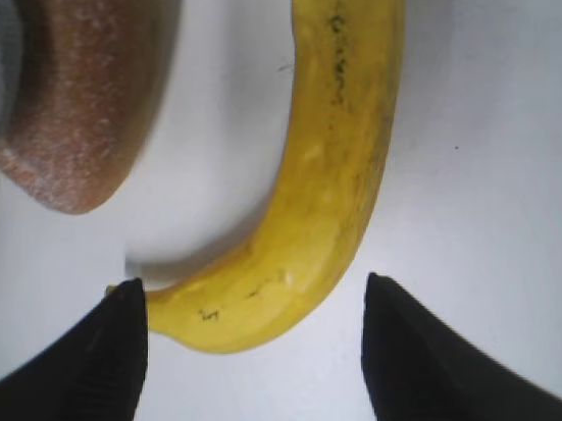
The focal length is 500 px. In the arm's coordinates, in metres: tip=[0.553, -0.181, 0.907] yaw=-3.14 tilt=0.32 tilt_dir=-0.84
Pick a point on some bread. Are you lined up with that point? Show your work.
Bread: pixel (84, 96)
Where the gripper would land: (302, 217)
Error right in the image ≈ -0.080 m
Error up in the image ≈ 0.053 m
Image right, in the arm's axes = (cos(yaw), sin(yaw)) = (cos(-3.14), sin(-3.14)) = (-1.000, -0.002)
Image up, in the arm's axes = (-sin(yaw), cos(yaw)) = (0.002, -1.000)
Move = error right × image right + error up × image up = -0.080 × (-1.000, -0.002) + 0.053 × (0.002, -1.000) = (0.080, -0.053) m
Goal = tip + move = (0.553, -0.181) + (0.080, -0.053) = (0.633, -0.234) m
Distance to move = √(0.080² + (-0.053)²) = 0.096 m
Lined up (within 0.02 m)? 0.096 ≥ 0.02, so no
